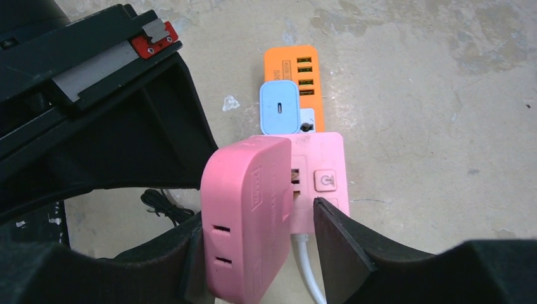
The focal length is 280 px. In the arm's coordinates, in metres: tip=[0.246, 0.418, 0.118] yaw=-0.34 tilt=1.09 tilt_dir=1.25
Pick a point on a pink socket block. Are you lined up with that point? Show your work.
Pink socket block: pixel (247, 188)
Where the gripper would land if lowered straight down: (270, 204)
Offset right in the image ≈ -0.004 m
Offset up in the image ≈ 0.000 m
Image right, in the arm's axes = (cos(yaw), sin(yaw)) = (cos(-0.34), sin(-0.34)) = (0.943, -0.333)
Image up, in the arm's axes = (-sin(yaw), cos(yaw)) = (0.333, 0.943)
Move = offset right * image right + offset up * image up = -0.004 * (0.943, -0.333) + 0.000 * (0.333, 0.943) = (-0.004, 0.001) m
Goal = tip + move = (0.246, 0.418) + (-0.004, 0.001) = (0.242, 0.419) m
Length of the move = sqrt((-0.004)^2 + 0.001^2) = 0.004 m
Lined up (within 0.02 m)? 0.004 < 0.02, so yes
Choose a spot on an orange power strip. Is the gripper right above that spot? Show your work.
Orange power strip: pixel (291, 61)
Where the gripper would land if lowered straight down: (270, 204)
Offset right in the image ≈ 0.016 m
Offset up in the image ≈ 0.132 m
Image right, in the arm's axes = (cos(yaw), sin(yaw)) = (cos(-0.34), sin(-0.34)) = (0.943, -0.333)
Image up, in the arm's axes = (-sin(yaw), cos(yaw)) = (0.333, 0.943)
Move = offset right * image right + offset up * image up = 0.016 * (0.943, -0.333) + 0.132 * (0.333, 0.943) = (0.059, 0.119) m
Goal = tip + move = (0.246, 0.418) + (0.059, 0.119) = (0.305, 0.537) m
Length of the move = sqrt(0.059^2 + 0.119^2) = 0.133 m
Lined up (within 0.02 m)? 0.133 >= 0.02, so no
